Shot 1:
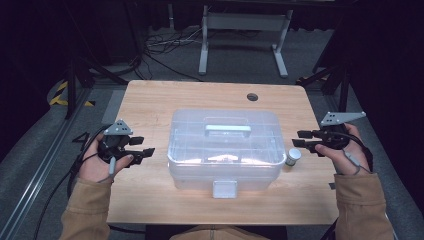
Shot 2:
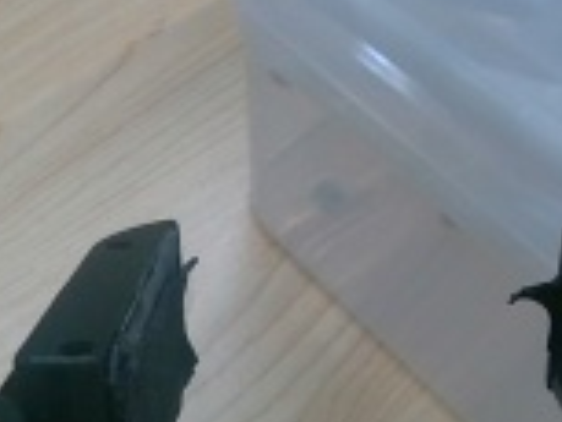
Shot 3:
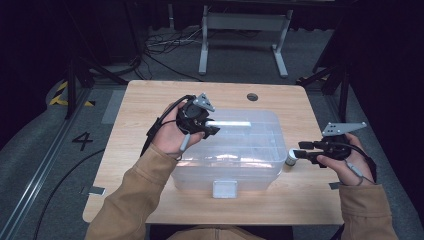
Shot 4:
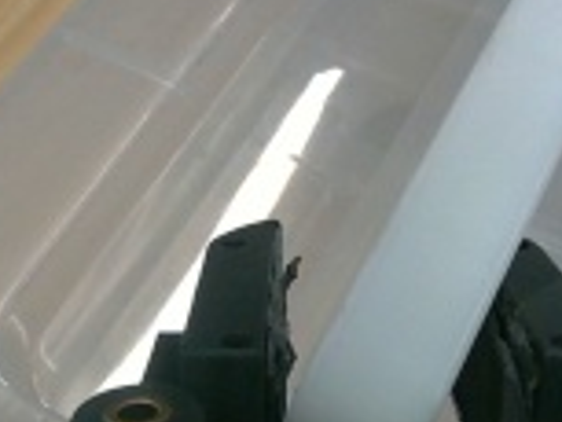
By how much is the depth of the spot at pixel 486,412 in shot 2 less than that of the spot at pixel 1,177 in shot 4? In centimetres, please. 12.2 cm.
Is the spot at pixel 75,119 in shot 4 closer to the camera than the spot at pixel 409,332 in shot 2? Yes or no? No.
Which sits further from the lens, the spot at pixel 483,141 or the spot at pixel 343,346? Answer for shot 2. The spot at pixel 343,346.
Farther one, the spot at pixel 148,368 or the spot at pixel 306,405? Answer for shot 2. The spot at pixel 306,405.
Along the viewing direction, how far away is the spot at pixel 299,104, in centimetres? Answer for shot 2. 22.1 cm.
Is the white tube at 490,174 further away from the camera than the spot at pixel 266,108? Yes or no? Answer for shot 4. No.
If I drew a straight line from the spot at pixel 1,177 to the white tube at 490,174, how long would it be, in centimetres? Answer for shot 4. 30.7 cm.
